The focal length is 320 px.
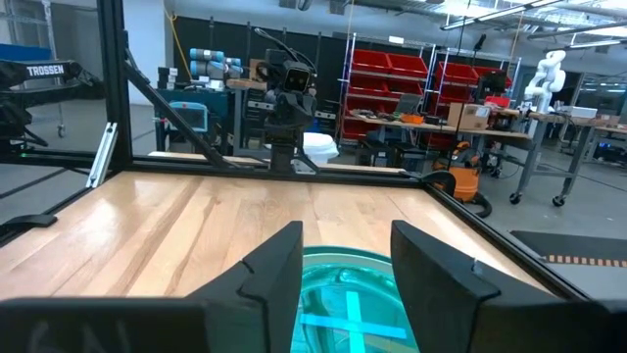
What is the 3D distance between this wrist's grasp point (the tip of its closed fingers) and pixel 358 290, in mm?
241

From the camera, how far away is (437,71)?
13.522 feet

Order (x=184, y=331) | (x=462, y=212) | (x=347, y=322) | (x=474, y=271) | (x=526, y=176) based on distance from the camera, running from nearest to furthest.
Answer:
(x=184, y=331) → (x=474, y=271) → (x=347, y=322) → (x=462, y=212) → (x=526, y=176)

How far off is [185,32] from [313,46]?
1.576 meters

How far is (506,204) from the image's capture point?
10.567 feet

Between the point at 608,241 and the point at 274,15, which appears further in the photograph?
the point at 274,15

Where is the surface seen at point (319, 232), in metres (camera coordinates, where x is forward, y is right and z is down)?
(0.530, 0.009, 0.091)

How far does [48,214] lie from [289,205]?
1.280ft

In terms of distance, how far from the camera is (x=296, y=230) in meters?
0.096

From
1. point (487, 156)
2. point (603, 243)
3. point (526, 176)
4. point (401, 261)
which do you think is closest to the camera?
point (401, 261)

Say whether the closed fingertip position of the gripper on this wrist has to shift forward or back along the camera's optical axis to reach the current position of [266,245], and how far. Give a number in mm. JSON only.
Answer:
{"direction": "back", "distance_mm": 25}

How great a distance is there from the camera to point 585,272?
7.026 feet

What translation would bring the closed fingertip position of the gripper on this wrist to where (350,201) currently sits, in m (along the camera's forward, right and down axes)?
(0.569, 0.066, 0.031)

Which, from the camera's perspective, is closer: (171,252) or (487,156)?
(171,252)

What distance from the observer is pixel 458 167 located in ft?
10.033

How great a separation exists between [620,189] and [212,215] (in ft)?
17.638

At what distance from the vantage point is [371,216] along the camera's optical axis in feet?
2.026

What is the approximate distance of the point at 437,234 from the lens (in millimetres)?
567

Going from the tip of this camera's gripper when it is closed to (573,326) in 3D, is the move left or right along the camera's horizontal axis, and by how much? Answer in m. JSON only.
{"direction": "right", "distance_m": 0.022}

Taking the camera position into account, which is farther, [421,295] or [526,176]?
[526,176]

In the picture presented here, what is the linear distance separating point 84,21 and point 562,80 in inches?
223.27

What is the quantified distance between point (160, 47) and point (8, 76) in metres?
4.301

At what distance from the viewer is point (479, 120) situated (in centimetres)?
316.3

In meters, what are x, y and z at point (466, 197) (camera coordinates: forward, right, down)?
(3.108, 1.502, 0.190)

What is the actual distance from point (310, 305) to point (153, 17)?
514.2 centimetres

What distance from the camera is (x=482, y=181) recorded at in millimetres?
3867

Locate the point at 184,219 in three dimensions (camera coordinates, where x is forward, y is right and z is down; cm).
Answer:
(52.3, -21.5, 6.8)
